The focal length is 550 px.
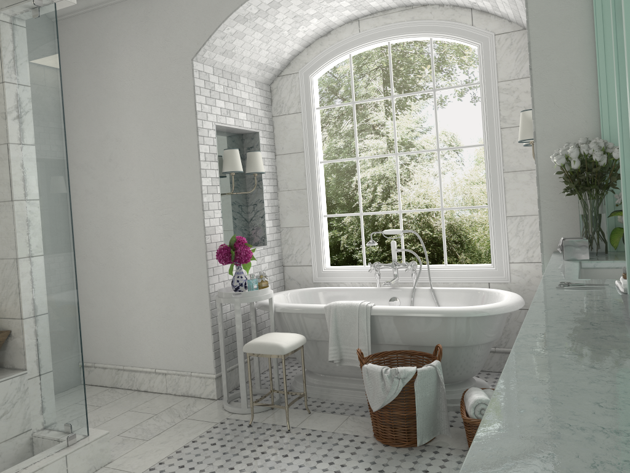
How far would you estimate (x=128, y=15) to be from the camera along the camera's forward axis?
4643 mm

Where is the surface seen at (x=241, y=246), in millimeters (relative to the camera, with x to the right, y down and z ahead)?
(-580, 256, 4298)

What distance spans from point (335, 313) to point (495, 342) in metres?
1.55

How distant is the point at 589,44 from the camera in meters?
3.13

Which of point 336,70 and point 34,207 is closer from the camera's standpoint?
point 34,207

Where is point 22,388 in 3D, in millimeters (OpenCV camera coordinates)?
(-1606, 962, 2992)

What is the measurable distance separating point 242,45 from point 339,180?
6238 mm

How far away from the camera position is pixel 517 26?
14.5 feet

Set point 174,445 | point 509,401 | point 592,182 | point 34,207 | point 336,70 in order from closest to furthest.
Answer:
point 509,401
point 592,182
point 34,207
point 174,445
point 336,70

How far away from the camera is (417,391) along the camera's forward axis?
324 centimetres

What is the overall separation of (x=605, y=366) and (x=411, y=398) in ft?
7.52

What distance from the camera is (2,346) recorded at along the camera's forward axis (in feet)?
9.52

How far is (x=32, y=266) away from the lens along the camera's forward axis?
122 inches

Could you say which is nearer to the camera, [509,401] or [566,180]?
[509,401]

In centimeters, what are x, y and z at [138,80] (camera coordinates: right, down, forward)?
(-150, -112, 462)

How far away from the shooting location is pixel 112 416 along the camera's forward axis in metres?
4.22

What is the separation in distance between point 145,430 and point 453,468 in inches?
84.8

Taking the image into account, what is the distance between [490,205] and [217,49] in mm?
2601

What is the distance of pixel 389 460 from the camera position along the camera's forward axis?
10.4ft

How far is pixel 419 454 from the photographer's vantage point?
324 cm

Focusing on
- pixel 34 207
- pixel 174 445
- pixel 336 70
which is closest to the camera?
pixel 34 207

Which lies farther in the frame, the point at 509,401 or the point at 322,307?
the point at 322,307

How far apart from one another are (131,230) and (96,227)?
0.42 metres
